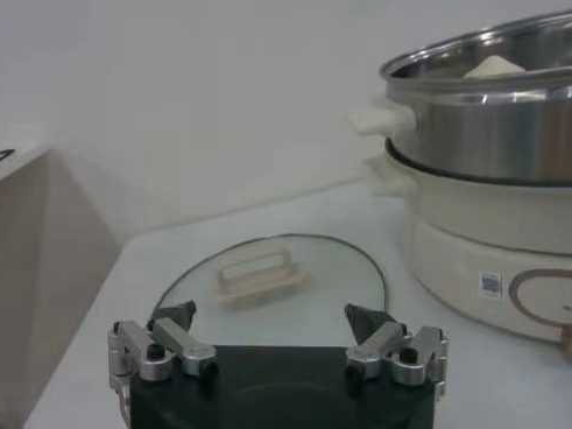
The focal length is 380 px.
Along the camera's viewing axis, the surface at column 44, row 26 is 55.0 centimetres out.
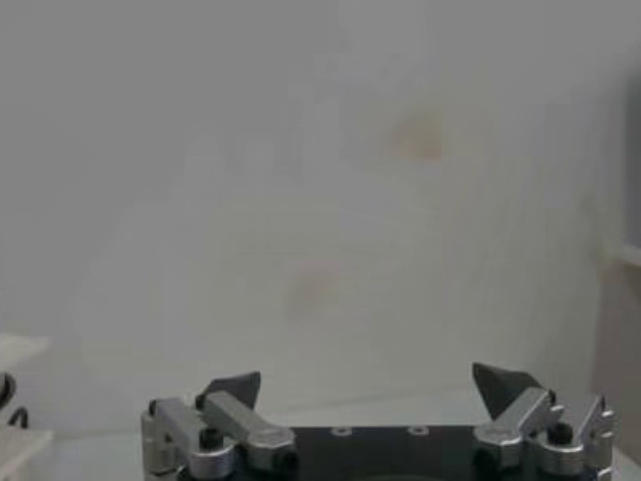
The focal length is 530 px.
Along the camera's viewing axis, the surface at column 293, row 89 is 63.0 centimetres out.
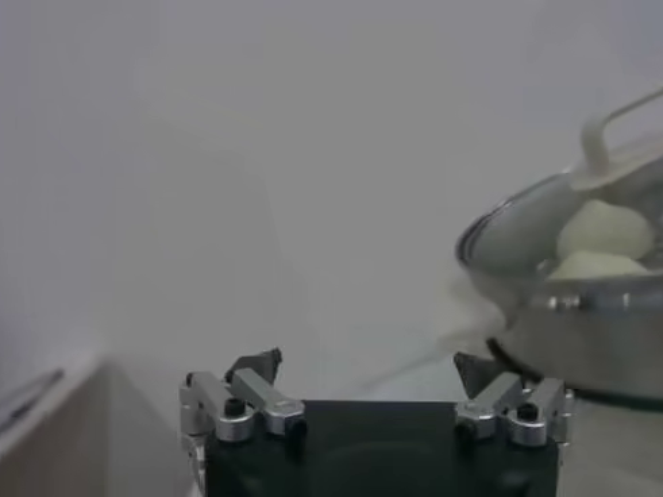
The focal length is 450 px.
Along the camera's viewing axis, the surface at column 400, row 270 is 58.6 centimetres out.
